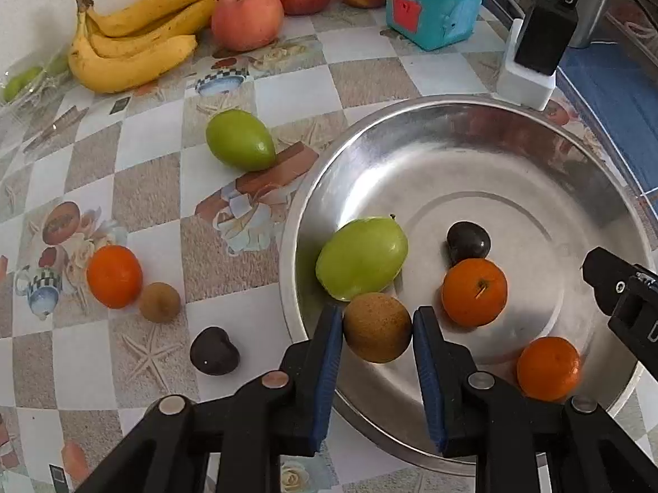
What's the actual width across the green fruit located at (362, 258)? Answer in m.
0.050 m
Camera distance of the green fruit located at (362, 258)? Answer in m.
0.172 m
How far away from the viewer does the kiwi located at (374, 318) sit? Answer in m.
0.115 m
